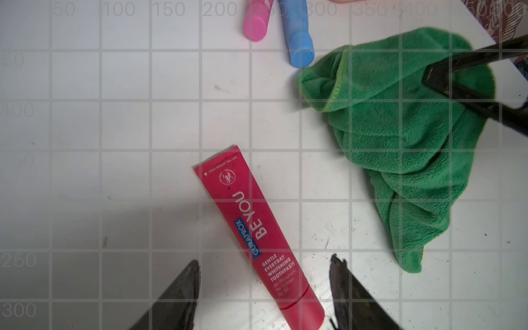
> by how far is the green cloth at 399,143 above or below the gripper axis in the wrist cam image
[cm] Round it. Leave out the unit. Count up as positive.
+3
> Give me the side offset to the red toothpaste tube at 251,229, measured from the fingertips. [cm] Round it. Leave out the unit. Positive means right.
-1
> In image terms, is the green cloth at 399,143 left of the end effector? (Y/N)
N
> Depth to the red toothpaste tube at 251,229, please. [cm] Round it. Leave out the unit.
15
